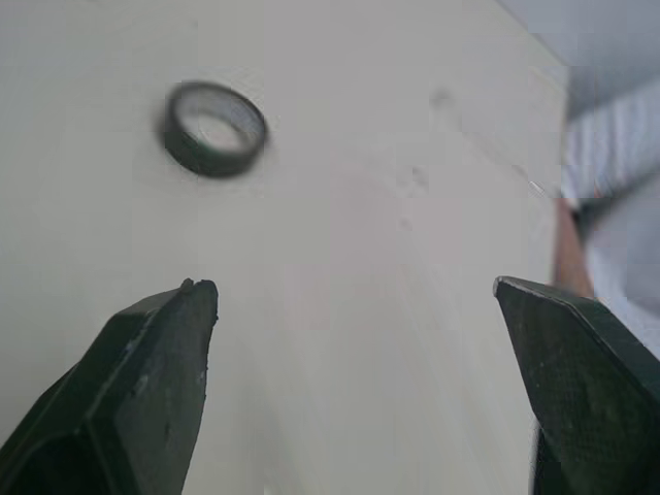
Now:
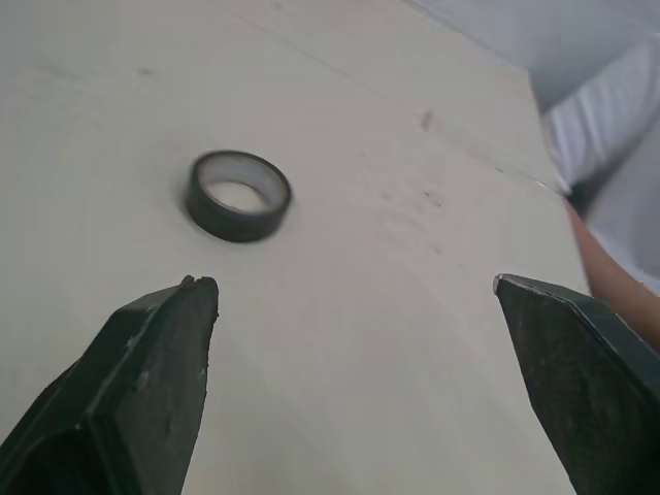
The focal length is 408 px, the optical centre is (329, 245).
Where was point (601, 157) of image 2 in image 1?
[621, 177]
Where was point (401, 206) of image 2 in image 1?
[382, 177]
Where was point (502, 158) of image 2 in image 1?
[509, 154]
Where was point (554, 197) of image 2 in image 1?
[550, 205]
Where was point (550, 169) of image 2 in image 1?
[557, 177]
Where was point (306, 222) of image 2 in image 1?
[276, 170]
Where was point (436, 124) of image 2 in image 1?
[450, 104]
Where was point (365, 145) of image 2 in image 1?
[365, 109]
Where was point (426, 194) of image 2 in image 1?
[413, 171]
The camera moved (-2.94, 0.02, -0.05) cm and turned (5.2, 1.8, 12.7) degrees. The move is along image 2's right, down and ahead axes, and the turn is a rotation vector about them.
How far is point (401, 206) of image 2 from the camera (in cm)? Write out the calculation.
Match in image 1: (382, 177)
Lens distortion: small
With the camera's turn undone = (382, 177) rotated by (-5.2, -1.8, -12.7) degrees = (357, 206)
Disparity in x = 357 − 401 = -44 px
Pixels from centre = 357 − 329 = 28 px
Depth = (focal length × move right − pixels from centre × move ahead) ÷ disparity = (408 × (-2.94) − 28 × (-0.05)) ÷ (-44) = (-1199.52 − (-1.4)) ÷ (-44) = -1198.12 ÷ (-44) = 27.2 cm
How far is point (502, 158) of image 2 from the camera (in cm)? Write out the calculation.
Match in image 1: (509, 154)
Lens distortion: small
With the camera's turn undone = (509, 154) rotated by (-5.2, -1.8, -12.7) degrees = (471, 158)
Disparity in x = 471 − 502 = -31 px
Pixels from centre = 471 − 329 = 142 px
Depth = (focal length × move right − pixels from centre × move ahead) ÷ disparity = (408 × (-2.94) − 142 × (-0.05)) ÷ (-31) = (-1199.52 − (-7.1)) ÷ (-31) = -1192.42 ÷ (-31) = 38.5 cm
